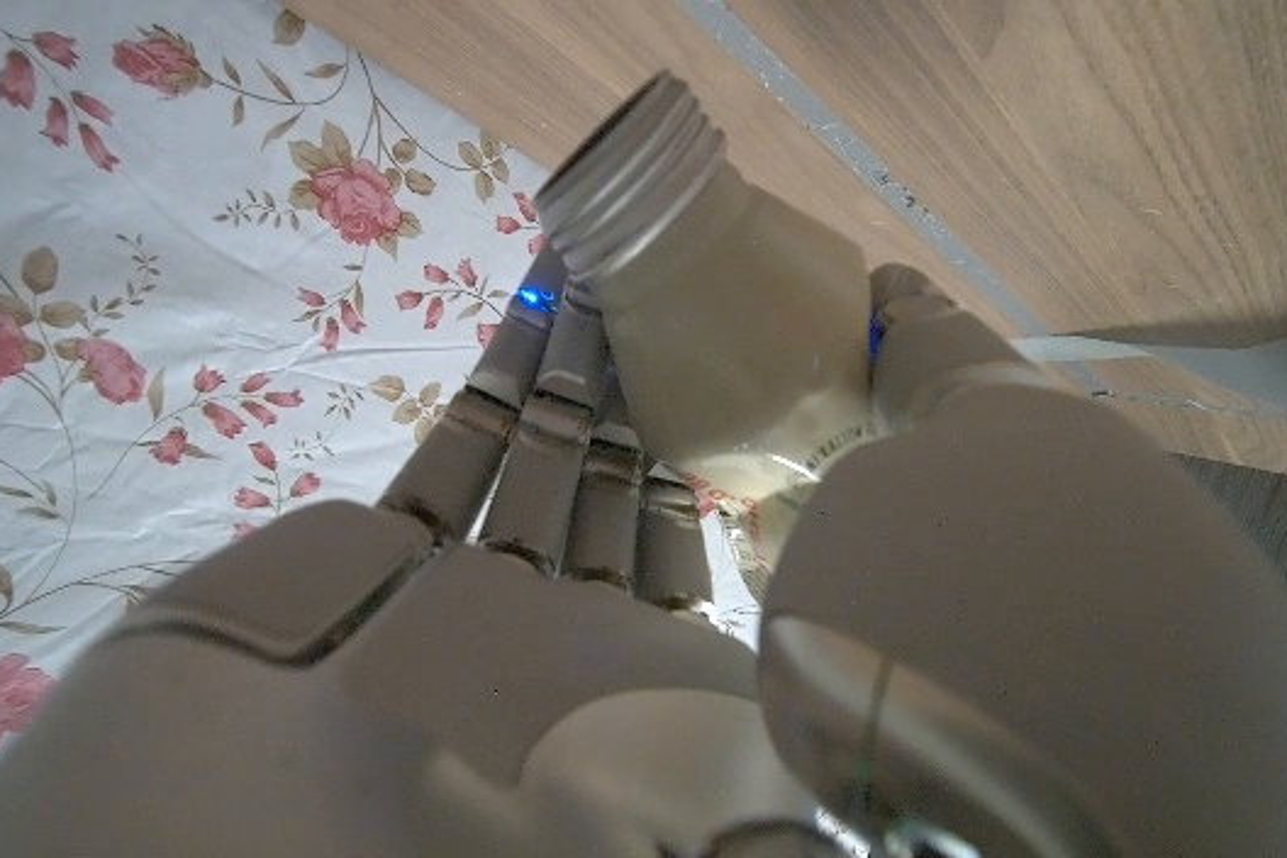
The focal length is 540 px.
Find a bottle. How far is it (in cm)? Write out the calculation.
Pixel: (722, 279)
Edges: (627, 396), (842, 236)
Apparent size = sqrt((842 - 627)**2 + (396 - 236)**2) = 268 px
Real size ~ 5.1 cm
Depth = focal length * real size / apparent size = 540 * 5.1 / 268 = 10.3 cm
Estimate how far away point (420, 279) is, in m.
0.450
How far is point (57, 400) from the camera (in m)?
0.365
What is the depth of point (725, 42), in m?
0.245
